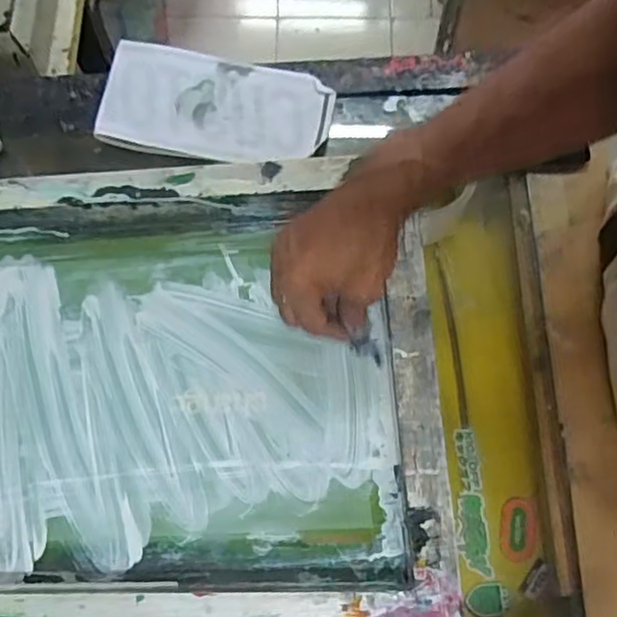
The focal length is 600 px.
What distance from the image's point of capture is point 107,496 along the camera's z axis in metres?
0.45

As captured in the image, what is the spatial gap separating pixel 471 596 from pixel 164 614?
264mm

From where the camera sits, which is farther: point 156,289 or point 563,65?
point 156,289

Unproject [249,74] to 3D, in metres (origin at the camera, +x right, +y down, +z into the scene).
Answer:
(-0.057, -0.218, 0.629)

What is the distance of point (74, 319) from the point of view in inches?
20.01

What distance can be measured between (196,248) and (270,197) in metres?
0.08

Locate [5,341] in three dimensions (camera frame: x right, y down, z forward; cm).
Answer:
(-25.5, 3.0, 50.6)

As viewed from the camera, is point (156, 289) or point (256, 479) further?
point (156, 289)

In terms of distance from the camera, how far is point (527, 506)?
1.686 ft

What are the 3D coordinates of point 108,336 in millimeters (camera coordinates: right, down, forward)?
(-166, 26, 501)

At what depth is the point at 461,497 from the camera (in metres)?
0.52

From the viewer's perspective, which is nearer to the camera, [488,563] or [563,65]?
[563,65]

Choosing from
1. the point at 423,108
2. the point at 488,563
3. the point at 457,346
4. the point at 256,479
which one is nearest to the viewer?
the point at 256,479

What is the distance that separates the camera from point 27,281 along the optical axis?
527 mm

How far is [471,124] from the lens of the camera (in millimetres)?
406

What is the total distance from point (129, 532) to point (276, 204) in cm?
28.5

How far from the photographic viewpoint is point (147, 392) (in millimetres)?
480

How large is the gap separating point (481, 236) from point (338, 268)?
0.24m

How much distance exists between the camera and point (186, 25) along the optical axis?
1.68 m

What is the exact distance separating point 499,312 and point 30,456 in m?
0.43

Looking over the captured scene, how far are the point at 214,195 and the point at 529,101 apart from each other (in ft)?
0.78

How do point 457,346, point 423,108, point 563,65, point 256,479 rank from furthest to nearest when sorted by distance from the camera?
1. point 423,108
2. point 457,346
3. point 256,479
4. point 563,65

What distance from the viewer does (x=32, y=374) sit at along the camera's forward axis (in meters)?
0.49
